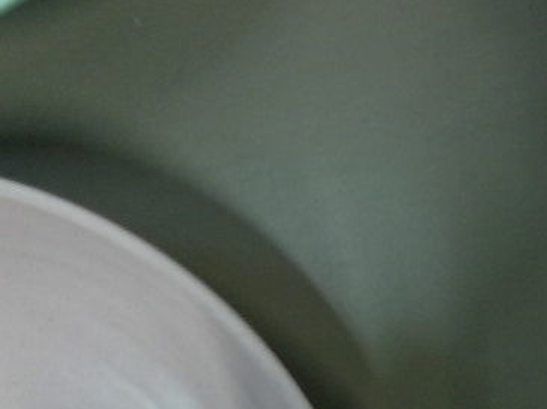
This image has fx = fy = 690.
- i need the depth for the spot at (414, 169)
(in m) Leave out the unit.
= 0.15
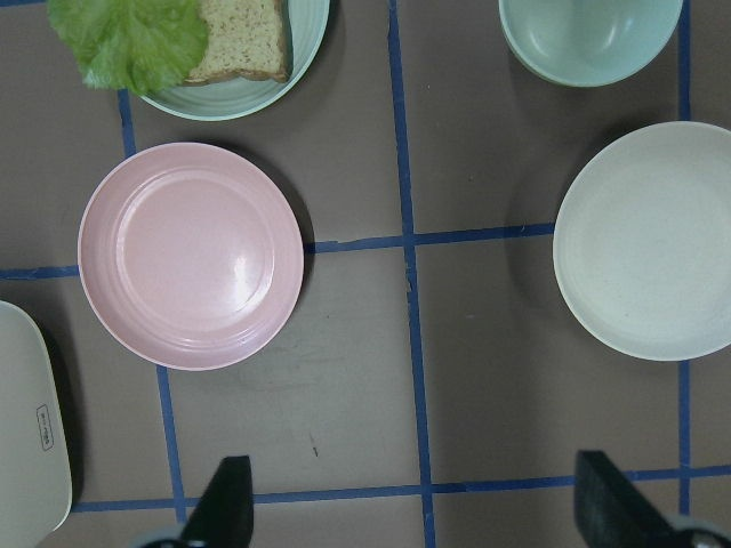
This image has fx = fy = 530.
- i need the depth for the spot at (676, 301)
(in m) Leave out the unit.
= 0.47
